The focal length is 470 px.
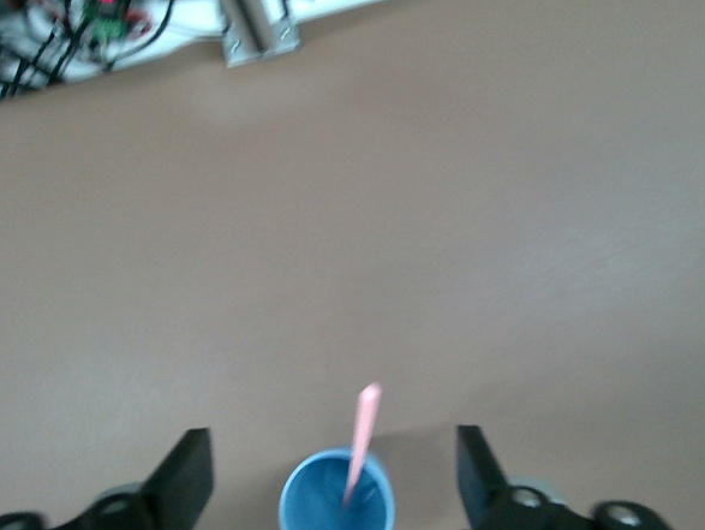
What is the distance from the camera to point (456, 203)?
46.5 centimetres

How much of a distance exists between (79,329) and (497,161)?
1.505ft

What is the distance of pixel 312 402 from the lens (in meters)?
0.437

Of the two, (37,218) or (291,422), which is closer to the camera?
(291,422)

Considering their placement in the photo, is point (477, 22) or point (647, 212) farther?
point (477, 22)

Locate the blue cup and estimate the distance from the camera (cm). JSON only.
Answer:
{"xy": [336, 508], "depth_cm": 38.1}

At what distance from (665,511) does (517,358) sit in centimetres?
17.5

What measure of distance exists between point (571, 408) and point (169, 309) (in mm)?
396

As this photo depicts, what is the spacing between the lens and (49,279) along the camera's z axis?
49.2 cm

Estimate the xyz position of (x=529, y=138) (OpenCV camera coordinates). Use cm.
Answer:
(18.2, -13.0, 47.2)

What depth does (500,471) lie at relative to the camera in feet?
0.393

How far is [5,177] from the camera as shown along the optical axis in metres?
0.525

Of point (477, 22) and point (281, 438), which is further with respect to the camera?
point (477, 22)

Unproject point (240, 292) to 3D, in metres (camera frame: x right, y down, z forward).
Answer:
(-0.111, 0.028, 0.468)

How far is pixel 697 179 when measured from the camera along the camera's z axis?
1.459 ft

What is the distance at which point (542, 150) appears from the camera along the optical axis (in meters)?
0.468

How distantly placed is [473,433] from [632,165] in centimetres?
42.5

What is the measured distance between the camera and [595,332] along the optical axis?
424mm

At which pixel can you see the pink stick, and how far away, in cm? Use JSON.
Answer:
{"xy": [360, 441], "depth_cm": 34.1}
